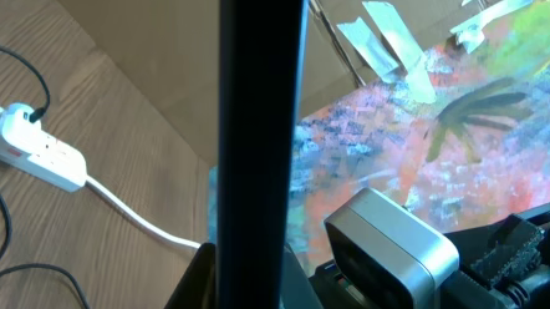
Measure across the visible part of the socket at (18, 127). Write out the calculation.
True span ~ 7.4 cm
Endpoints: (3, 161), (29, 106)
Span in pixels = sqrt((29 - 3)**2 + (161 - 106)**2) = 61 px
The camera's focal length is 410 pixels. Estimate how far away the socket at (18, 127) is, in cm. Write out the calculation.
Distance = focal length * true span / span in pixels = 410 * 7.4 / 61 = 49.7 cm
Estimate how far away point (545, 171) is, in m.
1.17
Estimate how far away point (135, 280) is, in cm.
60.9
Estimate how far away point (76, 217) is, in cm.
57.3
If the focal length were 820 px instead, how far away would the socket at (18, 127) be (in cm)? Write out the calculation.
Distance = focal length * true span / span in pixels = 820 * 7.4 / 61 = 99.5 cm
